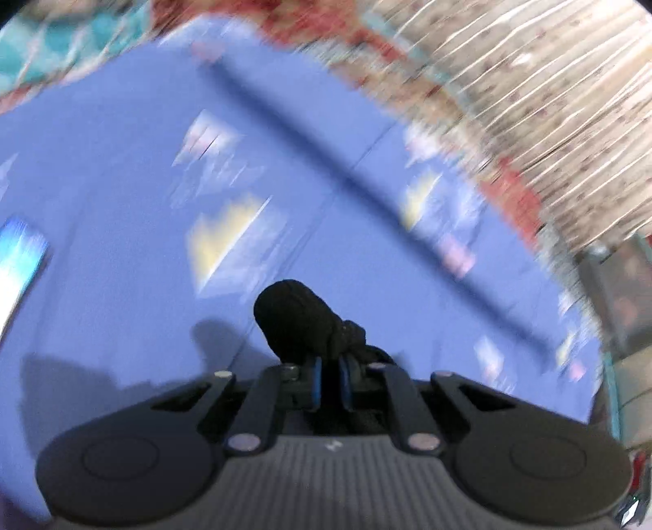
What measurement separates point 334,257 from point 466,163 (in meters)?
0.420

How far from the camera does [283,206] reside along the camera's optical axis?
0.376 meters

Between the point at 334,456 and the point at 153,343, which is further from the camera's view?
the point at 153,343

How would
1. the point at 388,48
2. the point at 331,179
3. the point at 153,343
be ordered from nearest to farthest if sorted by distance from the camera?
the point at 153,343, the point at 331,179, the point at 388,48

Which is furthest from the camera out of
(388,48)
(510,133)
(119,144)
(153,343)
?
(510,133)

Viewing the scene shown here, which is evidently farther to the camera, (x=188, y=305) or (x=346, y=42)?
(x=346, y=42)

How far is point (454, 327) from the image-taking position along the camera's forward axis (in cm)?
47.5

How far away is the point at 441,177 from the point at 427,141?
0.080 meters

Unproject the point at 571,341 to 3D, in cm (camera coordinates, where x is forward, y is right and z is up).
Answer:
(60.2, 62.9, -16.2)

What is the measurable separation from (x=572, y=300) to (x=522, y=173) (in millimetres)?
620

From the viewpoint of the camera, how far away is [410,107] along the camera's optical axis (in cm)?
56.2

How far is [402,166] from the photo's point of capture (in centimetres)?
48.8

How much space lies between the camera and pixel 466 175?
558 mm

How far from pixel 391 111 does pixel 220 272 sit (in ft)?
1.446

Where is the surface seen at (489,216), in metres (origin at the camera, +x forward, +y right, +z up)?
(0.545, 0.315, 0.128)

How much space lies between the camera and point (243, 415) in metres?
0.068

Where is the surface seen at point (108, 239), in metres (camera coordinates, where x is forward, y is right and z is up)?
(0.227, -0.213, 0.038)

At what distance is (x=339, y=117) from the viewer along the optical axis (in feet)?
1.514

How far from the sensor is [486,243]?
1.747ft

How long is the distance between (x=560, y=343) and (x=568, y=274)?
26.2 centimetres

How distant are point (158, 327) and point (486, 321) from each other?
0.551m

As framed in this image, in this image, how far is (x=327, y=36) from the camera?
20.65 inches

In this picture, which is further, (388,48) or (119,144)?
(388,48)
